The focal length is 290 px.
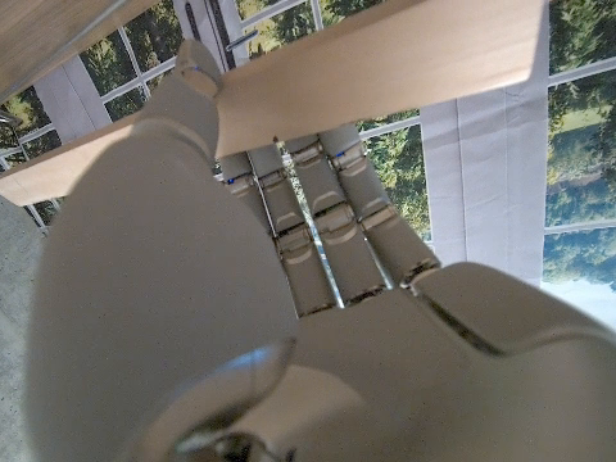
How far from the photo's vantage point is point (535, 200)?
1.591 feet

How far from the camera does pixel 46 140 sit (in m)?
0.598

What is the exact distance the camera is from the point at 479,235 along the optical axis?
521 mm

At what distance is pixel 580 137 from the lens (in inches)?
17.54

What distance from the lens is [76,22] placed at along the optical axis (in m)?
0.397

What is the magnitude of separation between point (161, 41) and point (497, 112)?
54.4 cm

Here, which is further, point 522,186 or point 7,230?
point 7,230

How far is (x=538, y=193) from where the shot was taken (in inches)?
18.90

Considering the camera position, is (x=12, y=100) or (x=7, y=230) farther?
(x=7, y=230)

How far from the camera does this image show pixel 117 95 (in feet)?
1.745

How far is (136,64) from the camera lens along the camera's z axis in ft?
1.640

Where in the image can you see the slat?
[381, 64]

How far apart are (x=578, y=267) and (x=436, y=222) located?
0.711 ft

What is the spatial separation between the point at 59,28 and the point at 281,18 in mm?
337

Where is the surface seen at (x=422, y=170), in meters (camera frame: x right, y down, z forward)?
(0.182, -0.090, 0.496)

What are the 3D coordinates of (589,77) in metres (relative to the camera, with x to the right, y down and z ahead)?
(0.353, -0.179, 0.420)

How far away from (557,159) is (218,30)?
0.537 meters

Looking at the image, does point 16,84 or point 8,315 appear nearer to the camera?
point 16,84
